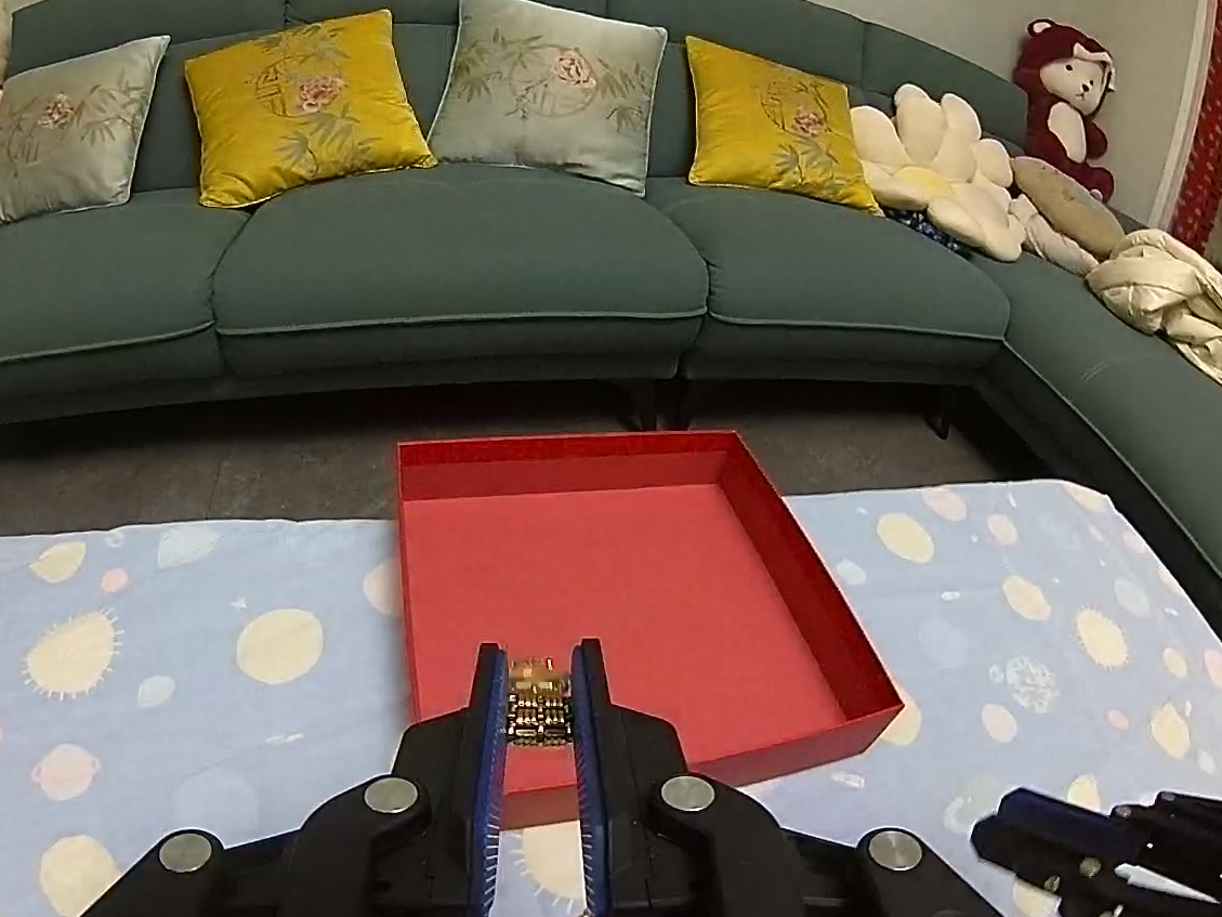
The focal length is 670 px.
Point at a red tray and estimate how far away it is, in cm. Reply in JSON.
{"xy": [659, 547], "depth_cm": 43.9}
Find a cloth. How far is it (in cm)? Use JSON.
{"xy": [69, 698], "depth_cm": 29.6}
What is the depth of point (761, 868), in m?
0.064
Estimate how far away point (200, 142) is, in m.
1.023
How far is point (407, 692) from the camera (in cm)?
33.8
